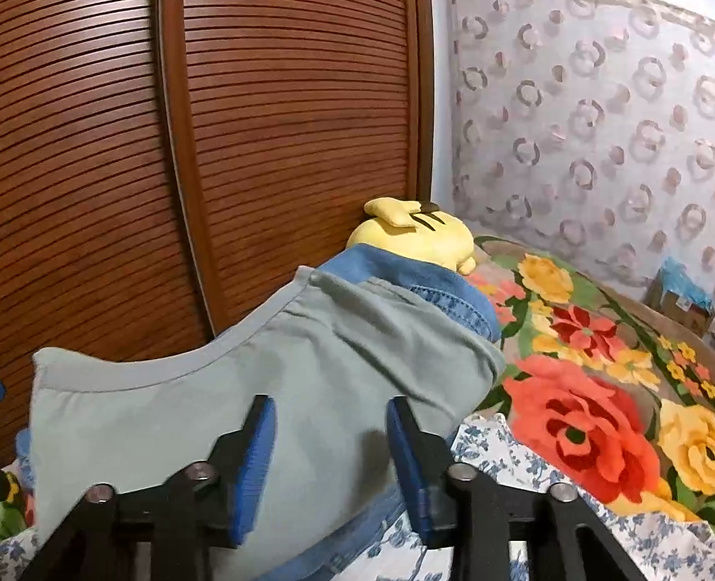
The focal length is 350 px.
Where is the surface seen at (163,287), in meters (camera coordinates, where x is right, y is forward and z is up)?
(-0.409, 0.676, 0.013)

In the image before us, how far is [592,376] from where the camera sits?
0.620m

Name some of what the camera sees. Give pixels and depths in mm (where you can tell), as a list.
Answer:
- grey-green pants (232, 407): 140 mm
- jeans (452, 294)
- bright floral blanket (615, 384): 596 mm

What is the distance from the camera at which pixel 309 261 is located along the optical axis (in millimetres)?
916

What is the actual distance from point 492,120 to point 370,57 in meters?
1.103

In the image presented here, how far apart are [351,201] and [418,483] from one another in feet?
2.996

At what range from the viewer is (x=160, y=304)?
26.91 inches

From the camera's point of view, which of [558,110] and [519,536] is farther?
[558,110]

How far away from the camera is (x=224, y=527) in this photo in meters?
0.055

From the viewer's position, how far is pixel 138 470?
111 millimetres

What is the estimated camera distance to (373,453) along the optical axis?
123 mm

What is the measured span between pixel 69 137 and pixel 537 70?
1.822 meters

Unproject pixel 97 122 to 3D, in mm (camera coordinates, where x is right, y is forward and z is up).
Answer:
(-448, 455, 315)

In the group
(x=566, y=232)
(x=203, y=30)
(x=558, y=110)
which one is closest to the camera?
(x=203, y=30)

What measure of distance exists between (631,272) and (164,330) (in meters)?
1.877

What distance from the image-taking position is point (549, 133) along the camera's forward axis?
142.8 centimetres

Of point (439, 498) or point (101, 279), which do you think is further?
point (101, 279)

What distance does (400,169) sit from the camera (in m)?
1.035
